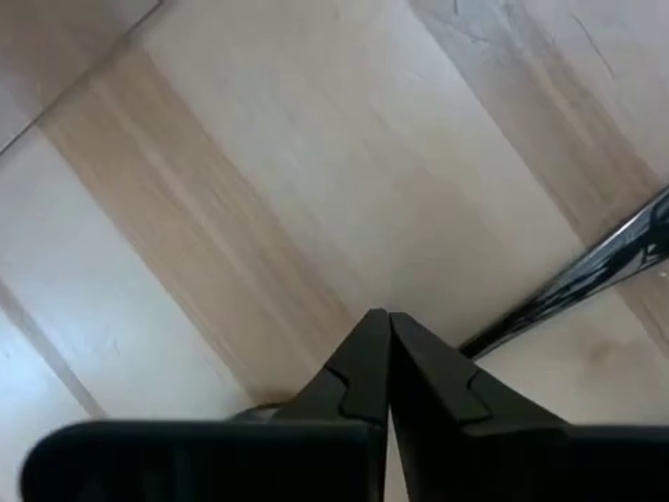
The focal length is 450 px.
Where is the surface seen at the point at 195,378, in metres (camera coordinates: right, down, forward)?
(-0.037, 0.035, 0.123)

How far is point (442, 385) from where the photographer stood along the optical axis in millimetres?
68

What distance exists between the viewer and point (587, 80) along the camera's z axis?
0.097 meters

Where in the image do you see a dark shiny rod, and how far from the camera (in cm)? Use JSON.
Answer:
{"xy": [639, 244], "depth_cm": 10.0}

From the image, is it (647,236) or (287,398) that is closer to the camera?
(647,236)

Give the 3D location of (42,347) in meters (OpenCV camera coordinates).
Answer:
(-0.082, 0.027, 0.129)

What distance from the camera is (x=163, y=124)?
113mm

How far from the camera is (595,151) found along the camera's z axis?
0.099 meters

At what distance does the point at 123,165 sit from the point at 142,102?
17mm

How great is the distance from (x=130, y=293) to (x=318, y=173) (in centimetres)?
6.0

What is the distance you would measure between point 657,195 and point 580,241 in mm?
19

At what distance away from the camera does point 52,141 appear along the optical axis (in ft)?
0.389

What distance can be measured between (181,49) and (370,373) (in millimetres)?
88

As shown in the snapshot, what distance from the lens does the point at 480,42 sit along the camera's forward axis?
0.324ft

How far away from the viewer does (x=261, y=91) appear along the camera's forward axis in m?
0.108

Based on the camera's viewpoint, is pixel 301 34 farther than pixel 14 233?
No

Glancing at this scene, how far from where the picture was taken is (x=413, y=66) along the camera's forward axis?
0.334 ft
